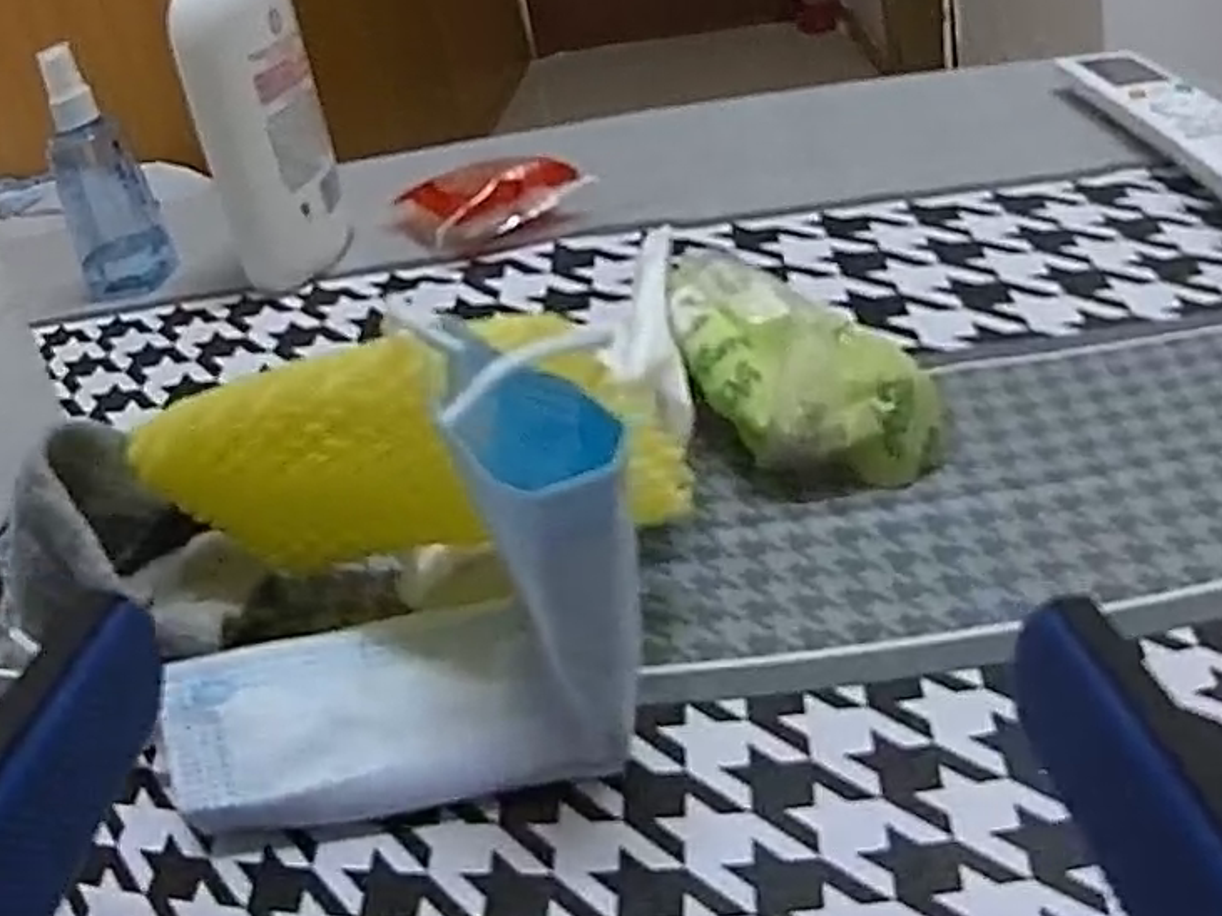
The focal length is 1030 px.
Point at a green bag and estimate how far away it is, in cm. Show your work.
Location: (803, 383)
Edges: (750, 467), (833, 310)
Span in the image = √((833 - 750)² + (467 - 310)²) = 178 px
Real span ≈ 4.5 cm
Depth = focal length · real span / span in the image = 1030 · 4.5 / 178 = 26.0 cm
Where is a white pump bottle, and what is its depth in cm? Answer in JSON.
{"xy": [251, 107], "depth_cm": 40.3}
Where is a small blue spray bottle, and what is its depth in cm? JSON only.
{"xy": [101, 208], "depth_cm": 46.2}
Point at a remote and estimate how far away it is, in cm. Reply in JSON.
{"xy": [1204, 141], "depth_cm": 35.7}
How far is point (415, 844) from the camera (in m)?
0.180
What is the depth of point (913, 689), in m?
0.192
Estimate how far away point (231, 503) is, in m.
0.215
